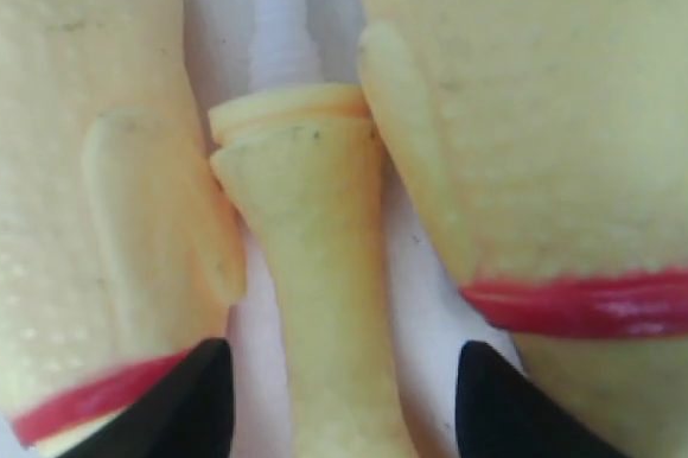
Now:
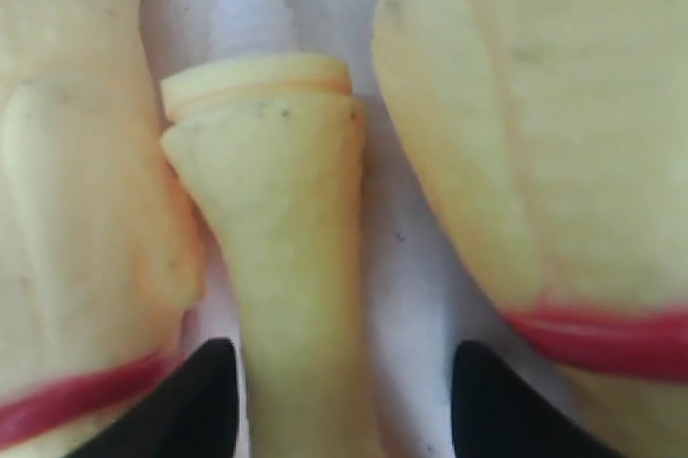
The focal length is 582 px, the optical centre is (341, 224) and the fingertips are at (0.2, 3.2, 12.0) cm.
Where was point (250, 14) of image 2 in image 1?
[282, 49]
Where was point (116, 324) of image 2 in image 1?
[178, 316]
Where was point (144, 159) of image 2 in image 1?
[195, 176]
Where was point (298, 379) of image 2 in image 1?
[331, 362]
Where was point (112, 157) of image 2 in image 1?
[170, 175]
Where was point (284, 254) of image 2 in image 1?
[316, 255]
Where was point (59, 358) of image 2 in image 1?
[133, 346]
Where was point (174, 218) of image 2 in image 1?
[221, 225]
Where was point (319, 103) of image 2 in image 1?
[343, 126]
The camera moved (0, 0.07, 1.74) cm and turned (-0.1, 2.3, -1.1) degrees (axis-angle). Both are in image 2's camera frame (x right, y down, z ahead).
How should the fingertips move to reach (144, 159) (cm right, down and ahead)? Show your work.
Match in image 1: (195, 176)
Lens distortion: small
With the camera's turn undone = (195, 176) rotated by (0.1, -2.3, 1.1) degrees = (171, 171)
Parallax in x = 171 − 144 = 27 px
Pixels from centre = 171 − 341 = -170 px
Depth = (focal length × move right − pixels from centre × move ahead) / parallax = (582 × 0 − (-170) × 1.74) / 27 = (0 − (-295.8)) / 27 = 295.8 / 27 = 11.0 cm
Right of the camera = (x − centre x) × depth / focal length = (144 − 341) × 11.0 / 582 = -3.7 cm
Down from the camera = (y − centre y) × depth / focal length = (159 − 224) × 11.0 / 582 = -1.2 cm
Offset = (right, down, depth) − fingertips = (-3.7, -1.2, 11.0) − (0.2, 3.2, 12.0) = (-3.9, -4.4, -1.0) cm
Between the fingers? no
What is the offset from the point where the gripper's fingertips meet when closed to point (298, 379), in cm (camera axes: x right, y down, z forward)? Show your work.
Match in image 1: (331, 362)
Lens distortion: small
With the camera's turn undone = (331, 362) rotated by (0.1, -2.3, 1.1) degrees = (305, 361)
Parallax in y = 361 − 379 = -18 px
Pixels from centre = 361 − 224 = 137 px
Depth = (focal length × move down − pixels from centre × move ahead) / parallax = (582 × 0.07 − 137 × 1.74) / (-18) = (40.74 − 238.38) / (-18) = -197.64 / (-18) = 11.0 cm
Right of the camera = (x − centre x) × depth / focal length = (298 − 341) × 11.0 / 582 = -0.8 cm
Down from the camera = (y − centre y) × depth / focal length = (379 − 224) × 11.0 / 582 = 2.9 cm
Offset = (right, down, depth) − fingertips = (-0.8, 2.9, 11.0) − (0.2, 3.2, 12.0) = (-1.0, -0.3, -1.0) cm
Between the fingers? yes
